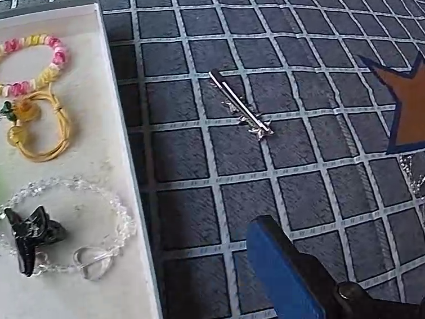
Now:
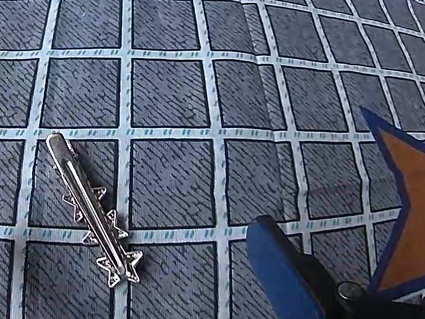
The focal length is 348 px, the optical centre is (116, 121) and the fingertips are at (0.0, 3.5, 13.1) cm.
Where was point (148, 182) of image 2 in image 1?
[261, 92]
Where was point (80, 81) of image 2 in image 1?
[210, 50]
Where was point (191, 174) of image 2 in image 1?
[280, 87]
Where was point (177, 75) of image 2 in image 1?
[258, 45]
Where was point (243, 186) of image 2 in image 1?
[307, 92]
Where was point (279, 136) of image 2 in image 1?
[318, 70]
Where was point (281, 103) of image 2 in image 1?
[314, 55]
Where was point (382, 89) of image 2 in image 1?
[370, 46]
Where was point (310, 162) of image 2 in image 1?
[337, 81]
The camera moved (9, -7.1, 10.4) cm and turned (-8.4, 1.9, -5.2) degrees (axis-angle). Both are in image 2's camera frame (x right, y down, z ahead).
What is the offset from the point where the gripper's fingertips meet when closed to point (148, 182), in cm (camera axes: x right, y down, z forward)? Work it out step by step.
Match in image 1: (261, 92)
Lens distortion: large, but it has little effect on this depth
Without the rotation = (261, 92) rotated by (8.4, -1.9, 5.2) degrees = (255, 53)
Disparity in y = 53 - 182 = -129 px
Pixels from centre = 53 - 121 = -68 px
Depth = (focal length * move down - pixels from centre * move ahead) / disparity = (348 * (-7.1) - (-68) * 10.4) / (-129) = (-2470.8 - (-707.2)) / (-129) = -1763.6 / (-129) = 13.7 cm
Right of the camera = (x - centre x) * depth / focal length = (148 - 116) * 13.7 / 348 = 1.3 cm
Down from the camera = (y - centre y) * depth / focal length = (182 - 121) * 13.7 / 348 = 2.4 cm
From the fingertips = (right, down, depth) - fingertips = (1.3, 2.4, 13.7) - (0.0, 3.5, 13.1) = (1.3, -1.1, 0.6) cm
Between the fingers? maybe
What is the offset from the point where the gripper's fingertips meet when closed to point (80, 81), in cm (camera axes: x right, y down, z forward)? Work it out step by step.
Match in image 1: (210, 50)
Lens distortion: small
Without the rotation = (210, 50) rotated by (8.4, -1.9, 5.2) degrees = (210, 5)
Disparity in x = 210 - 80 = 130 px
Pixels from centre = 210 - 116 = 94 px
Depth = (focal length * move right - pixels from centre * move ahead) / disparity = (348 * 9 - 94 * 10.4) / 130 = (3132 - 977.6) / 130 = 2154.4 / 130 = 16.6 cm
Right of the camera = (x - centre x) * depth / focal length = (80 - 116) * 16.6 / 348 = -1.7 cm
Down from the camera = (y - centre y) * depth / focal length = (81 - 121) * 16.6 / 348 = -1.9 cm
From the fingertips = (right, down, depth) - fingertips = (-1.7, -1.9, 16.6) - (0.0, 3.5, 13.1) = (-1.7, -5.4, 3.5) cm
Between the fingers? no
